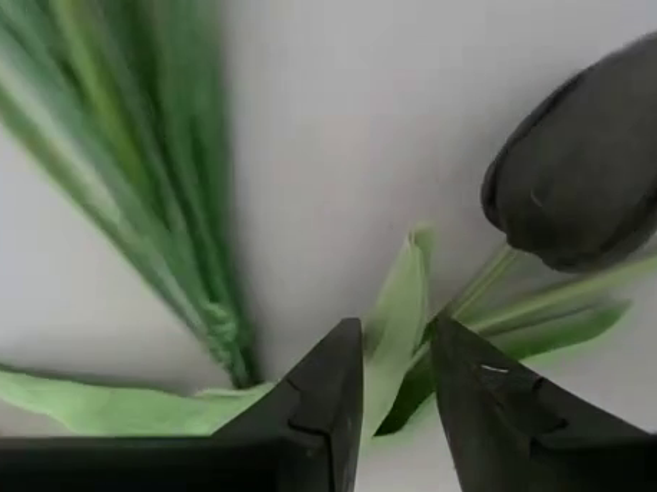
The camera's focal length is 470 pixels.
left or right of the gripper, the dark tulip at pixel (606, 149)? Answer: right
